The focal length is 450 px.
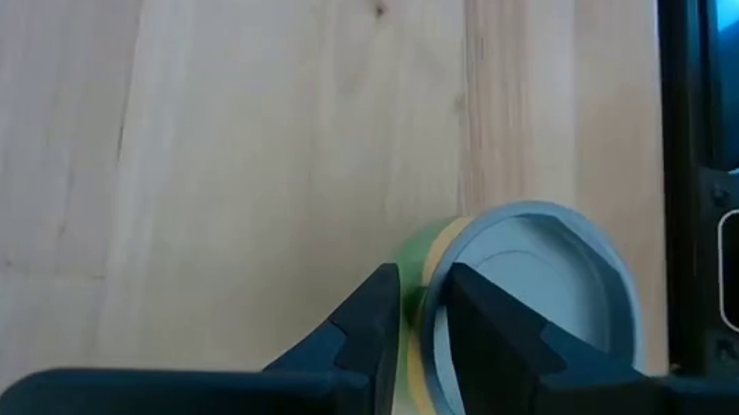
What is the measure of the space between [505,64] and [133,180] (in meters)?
0.122

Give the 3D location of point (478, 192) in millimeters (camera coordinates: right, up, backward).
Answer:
(35, 5, -145)

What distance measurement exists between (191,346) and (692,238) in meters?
0.178

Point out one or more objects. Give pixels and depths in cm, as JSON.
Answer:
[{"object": "can", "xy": [541, 276], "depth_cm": 12.4}]

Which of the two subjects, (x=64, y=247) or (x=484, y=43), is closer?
(x=64, y=247)

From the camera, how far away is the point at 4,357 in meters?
0.102

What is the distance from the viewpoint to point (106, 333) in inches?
4.29

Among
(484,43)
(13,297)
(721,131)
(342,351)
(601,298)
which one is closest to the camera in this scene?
(342,351)

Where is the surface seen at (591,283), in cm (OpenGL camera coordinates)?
(6.3, -2.2, -12.7)

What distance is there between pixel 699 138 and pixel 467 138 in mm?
104

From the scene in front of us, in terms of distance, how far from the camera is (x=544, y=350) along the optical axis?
6.4 cm

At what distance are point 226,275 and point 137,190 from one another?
0.031m

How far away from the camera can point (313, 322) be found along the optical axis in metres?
0.125

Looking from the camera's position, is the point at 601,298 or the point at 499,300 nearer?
the point at 499,300

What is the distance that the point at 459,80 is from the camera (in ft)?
0.484

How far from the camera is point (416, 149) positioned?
0.459ft

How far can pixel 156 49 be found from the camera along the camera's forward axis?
0.119 m

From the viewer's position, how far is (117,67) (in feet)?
0.379
